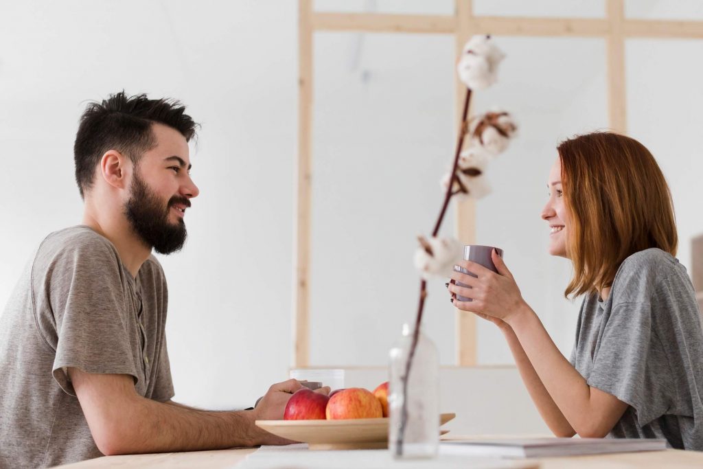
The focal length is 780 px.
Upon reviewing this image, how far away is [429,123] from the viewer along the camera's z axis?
164 inches

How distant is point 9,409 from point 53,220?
149 inches

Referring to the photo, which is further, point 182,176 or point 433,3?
point 433,3

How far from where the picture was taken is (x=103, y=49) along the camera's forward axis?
16.0 feet

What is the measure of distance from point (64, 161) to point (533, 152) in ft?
10.1

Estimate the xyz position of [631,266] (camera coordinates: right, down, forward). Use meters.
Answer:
(0.53, 0.06, 1.49)

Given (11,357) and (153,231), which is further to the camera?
(153,231)

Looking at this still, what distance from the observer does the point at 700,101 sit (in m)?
4.11

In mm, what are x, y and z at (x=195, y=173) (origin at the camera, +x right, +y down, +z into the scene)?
(-971, -380, 4836)

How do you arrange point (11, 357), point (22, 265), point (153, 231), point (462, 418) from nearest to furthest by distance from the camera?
point (11, 357), point (153, 231), point (462, 418), point (22, 265)

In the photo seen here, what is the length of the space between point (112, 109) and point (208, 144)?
9.76ft

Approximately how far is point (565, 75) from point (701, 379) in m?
3.05

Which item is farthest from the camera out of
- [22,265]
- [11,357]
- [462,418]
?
[22,265]

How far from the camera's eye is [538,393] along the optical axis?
175 cm

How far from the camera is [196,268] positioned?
15.2 ft

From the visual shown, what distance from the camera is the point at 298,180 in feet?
13.1

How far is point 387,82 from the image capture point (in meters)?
4.21

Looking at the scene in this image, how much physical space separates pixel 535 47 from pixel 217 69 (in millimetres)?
2033

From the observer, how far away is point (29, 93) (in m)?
5.34

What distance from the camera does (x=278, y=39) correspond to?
4.78 metres

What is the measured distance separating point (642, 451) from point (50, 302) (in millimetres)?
1080

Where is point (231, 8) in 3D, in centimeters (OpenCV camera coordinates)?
(-70, -131, 451)

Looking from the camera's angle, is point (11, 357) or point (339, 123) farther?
point (339, 123)
